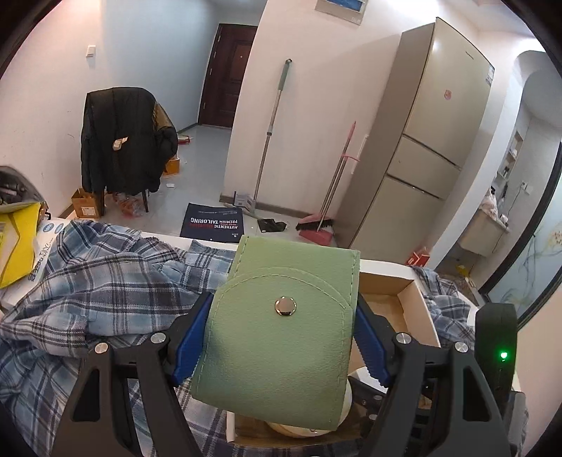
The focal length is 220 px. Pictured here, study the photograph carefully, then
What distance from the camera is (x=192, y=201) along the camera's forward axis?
161.9cm

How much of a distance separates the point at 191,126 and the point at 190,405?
421.3 centimetres

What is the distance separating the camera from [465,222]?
1263mm

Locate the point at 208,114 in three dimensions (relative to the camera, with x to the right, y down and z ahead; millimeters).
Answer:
(-1367, -2335, 3465)

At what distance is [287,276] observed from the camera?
0.107 metres

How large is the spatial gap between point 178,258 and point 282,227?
137.4 centimetres

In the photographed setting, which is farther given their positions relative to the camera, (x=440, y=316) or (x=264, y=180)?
(x=264, y=180)

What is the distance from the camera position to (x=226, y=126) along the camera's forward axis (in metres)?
3.608

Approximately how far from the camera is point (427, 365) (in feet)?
0.181

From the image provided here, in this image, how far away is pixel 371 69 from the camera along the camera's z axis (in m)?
1.038

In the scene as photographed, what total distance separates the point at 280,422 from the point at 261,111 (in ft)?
5.026

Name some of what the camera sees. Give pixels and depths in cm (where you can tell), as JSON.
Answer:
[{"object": "green pouch", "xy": [281, 322], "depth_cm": 9.3}, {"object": "plaid shirt", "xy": [87, 282]}, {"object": "box", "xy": [410, 292], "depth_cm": 26.4}]

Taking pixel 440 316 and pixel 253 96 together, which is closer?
pixel 440 316

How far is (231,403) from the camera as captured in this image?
7.4 cm

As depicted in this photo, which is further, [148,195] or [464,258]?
[464,258]

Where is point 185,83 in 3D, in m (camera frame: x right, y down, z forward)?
(-1.458, -2.361, 2.464)

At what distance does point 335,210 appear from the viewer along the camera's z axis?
5.603 ft

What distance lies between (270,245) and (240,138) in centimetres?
148.4
